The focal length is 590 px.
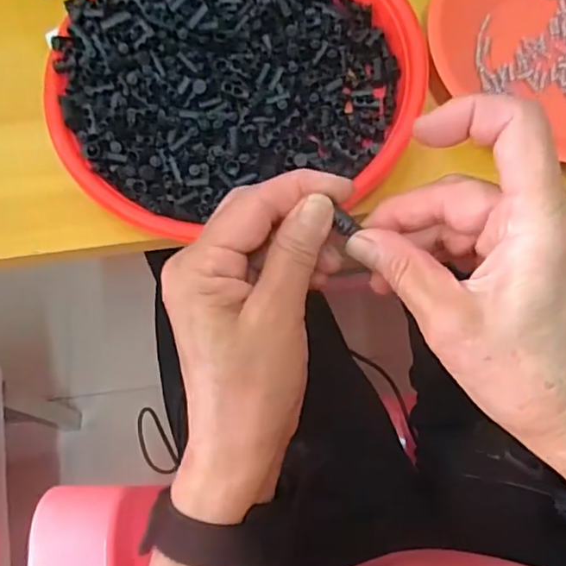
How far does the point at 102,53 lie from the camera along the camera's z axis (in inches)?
16.03

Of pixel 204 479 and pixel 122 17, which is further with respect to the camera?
pixel 122 17

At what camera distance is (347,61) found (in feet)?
1.360

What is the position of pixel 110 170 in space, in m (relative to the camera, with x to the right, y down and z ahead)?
(-0.106, -0.067, 0.388)

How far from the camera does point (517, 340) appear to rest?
0.204 m

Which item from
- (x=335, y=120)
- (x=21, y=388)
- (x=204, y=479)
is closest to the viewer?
(x=204, y=479)

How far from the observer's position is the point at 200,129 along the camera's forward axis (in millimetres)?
390

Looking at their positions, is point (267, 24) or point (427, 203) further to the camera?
point (267, 24)

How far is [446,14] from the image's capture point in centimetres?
40.7

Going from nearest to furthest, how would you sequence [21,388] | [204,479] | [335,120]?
1. [204,479]
2. [335,120]
3. [21,388]

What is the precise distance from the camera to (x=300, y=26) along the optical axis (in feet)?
1.392

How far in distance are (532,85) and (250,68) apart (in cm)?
18.8

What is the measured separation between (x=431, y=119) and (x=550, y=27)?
254 mm

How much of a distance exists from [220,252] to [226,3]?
0.260m

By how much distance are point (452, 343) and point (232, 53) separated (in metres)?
0.278

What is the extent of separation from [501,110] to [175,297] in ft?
0.456

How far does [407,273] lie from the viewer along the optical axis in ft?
0.773

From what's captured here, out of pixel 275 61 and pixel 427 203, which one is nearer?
pixel 427 203

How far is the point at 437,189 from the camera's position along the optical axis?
243mm

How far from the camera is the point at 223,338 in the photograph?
225mm

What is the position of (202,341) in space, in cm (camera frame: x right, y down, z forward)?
(-3.1, 2.3, 23.1)

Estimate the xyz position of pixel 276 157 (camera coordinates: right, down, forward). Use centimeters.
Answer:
(-0.3, -7.8, 39.0)

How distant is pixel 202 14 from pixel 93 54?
77mm
